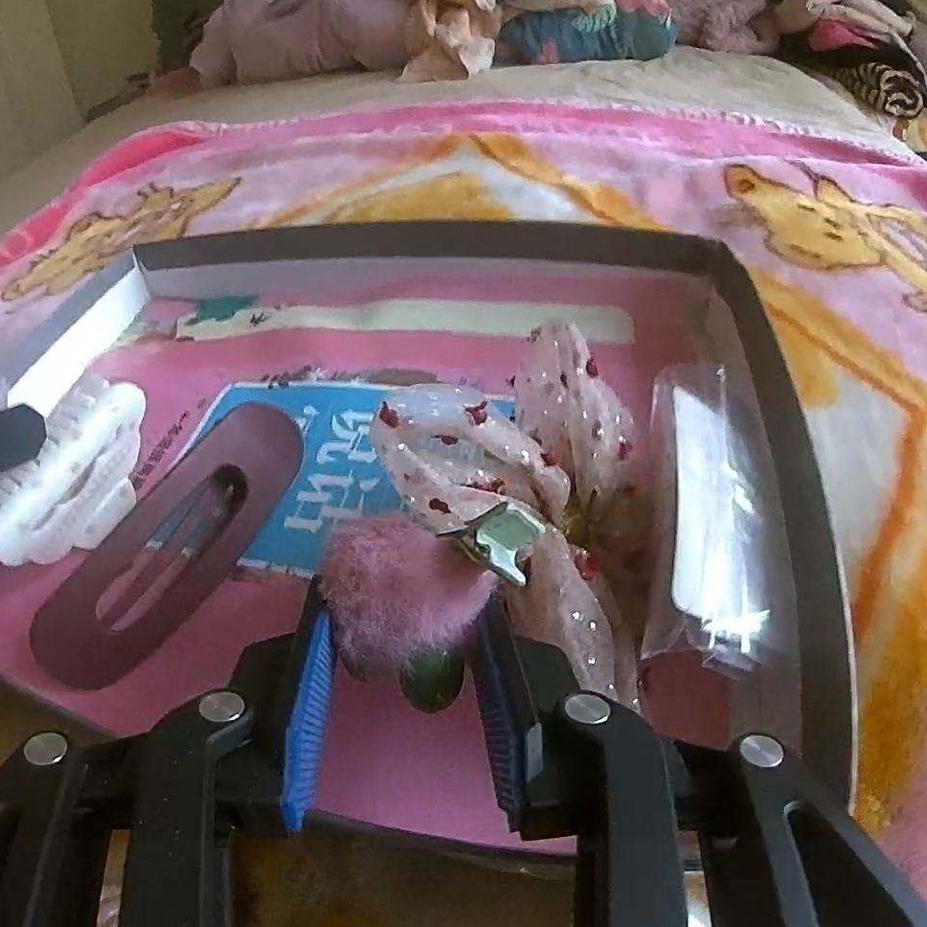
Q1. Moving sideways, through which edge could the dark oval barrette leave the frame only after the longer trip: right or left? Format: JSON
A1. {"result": "right"}

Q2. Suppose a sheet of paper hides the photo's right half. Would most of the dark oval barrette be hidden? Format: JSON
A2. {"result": "no"}

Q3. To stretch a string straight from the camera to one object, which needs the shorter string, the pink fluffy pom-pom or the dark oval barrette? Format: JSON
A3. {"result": "the pink fluffy pom-pom"}

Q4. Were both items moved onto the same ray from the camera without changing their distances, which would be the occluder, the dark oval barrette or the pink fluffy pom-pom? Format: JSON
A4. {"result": "the pink fluffy pom-pom"}

